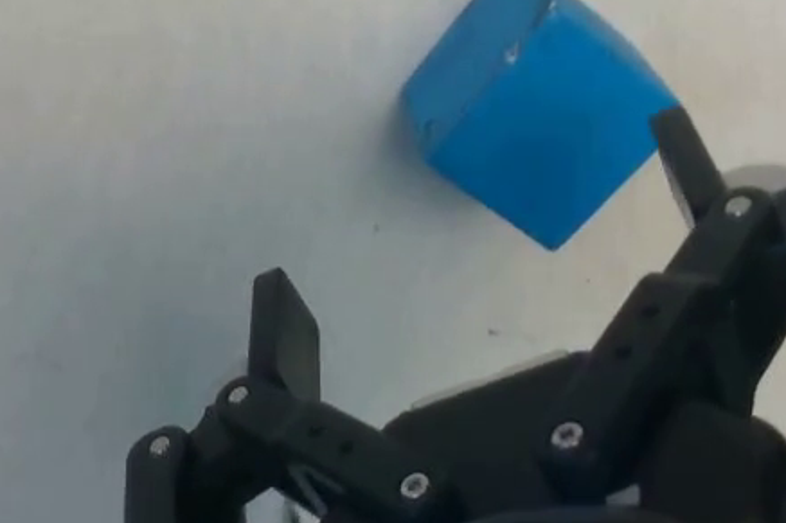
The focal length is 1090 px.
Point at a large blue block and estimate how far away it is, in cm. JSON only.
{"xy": [535, 97], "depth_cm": 27.4}
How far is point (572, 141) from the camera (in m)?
0.282
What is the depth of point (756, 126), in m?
0.334
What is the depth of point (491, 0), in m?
0.293
